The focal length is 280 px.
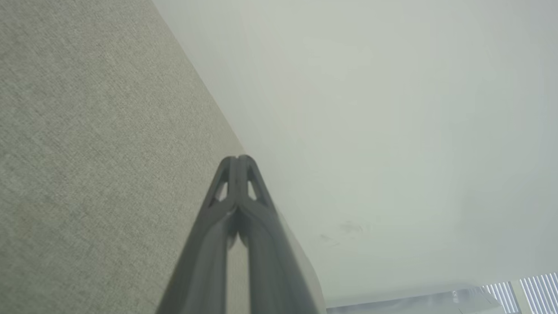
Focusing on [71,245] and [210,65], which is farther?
[210,65]

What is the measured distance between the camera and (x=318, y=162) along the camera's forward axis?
0.777 meters

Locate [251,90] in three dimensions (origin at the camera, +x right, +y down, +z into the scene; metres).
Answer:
(-0.067, -0.159, 0.649)

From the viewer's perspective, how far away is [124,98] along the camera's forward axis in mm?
223

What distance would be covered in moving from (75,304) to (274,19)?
56.3 cm

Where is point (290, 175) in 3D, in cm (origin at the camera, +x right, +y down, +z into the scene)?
(3.1, 5.2, 80.3)

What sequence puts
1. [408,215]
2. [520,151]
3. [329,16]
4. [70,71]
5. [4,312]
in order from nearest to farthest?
[4,312] → [70,71] → [329,16] → [520,151] → [408,215]

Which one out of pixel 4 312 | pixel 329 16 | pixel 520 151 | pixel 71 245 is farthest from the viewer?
pixel 520 151

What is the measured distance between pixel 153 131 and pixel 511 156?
89.3 centimetres

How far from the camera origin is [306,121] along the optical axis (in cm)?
70.0

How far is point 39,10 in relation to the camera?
16.8cm

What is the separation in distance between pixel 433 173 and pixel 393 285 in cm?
55.1

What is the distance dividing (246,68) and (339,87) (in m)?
0.217

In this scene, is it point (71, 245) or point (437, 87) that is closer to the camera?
point (71, 245)

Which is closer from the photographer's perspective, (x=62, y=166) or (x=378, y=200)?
(x=62, y=166)

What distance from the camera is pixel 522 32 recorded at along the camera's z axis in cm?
58.7

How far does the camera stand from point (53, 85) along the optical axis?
6.39 inches

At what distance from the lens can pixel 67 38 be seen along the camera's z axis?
0.185m

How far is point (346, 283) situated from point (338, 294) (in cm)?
8.9

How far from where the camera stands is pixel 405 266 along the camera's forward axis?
1.050 m

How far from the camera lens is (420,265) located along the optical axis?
1047mm

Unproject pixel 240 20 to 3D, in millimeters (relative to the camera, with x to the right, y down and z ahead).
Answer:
(-81, -285, 557)

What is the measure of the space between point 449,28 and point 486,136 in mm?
310
